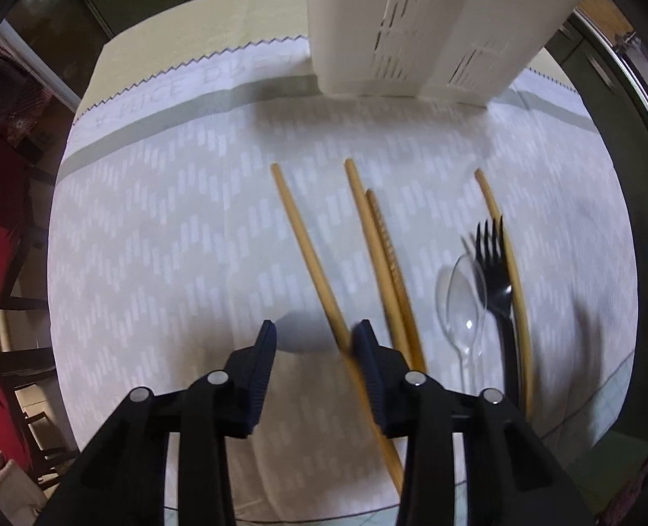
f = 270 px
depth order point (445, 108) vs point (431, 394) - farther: point (445, 108)
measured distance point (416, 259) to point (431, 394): 8 cm
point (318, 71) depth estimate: 12 cm
